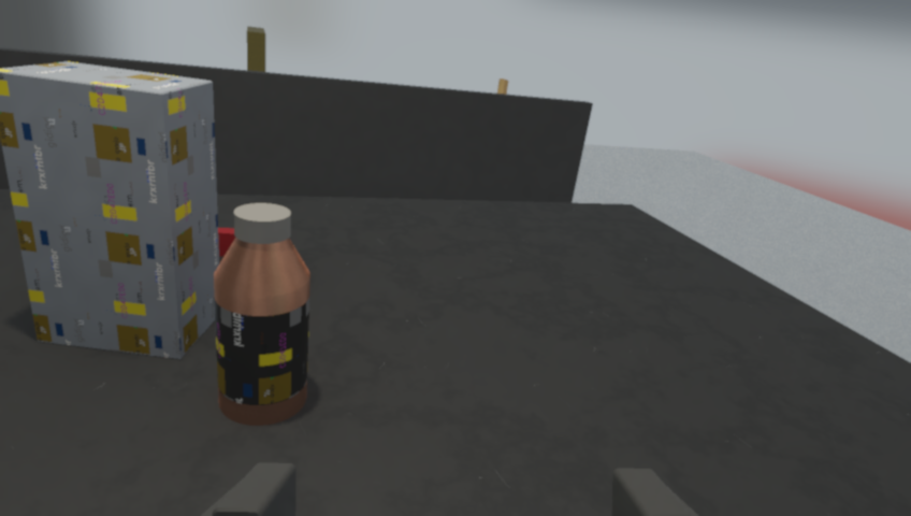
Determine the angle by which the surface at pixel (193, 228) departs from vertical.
0°
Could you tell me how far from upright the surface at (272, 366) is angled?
0°
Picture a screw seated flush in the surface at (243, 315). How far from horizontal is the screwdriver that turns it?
1°
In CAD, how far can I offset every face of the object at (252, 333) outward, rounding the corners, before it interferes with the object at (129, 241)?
4.6 cm
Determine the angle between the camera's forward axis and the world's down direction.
67°
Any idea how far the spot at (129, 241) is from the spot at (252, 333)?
11.4 cm
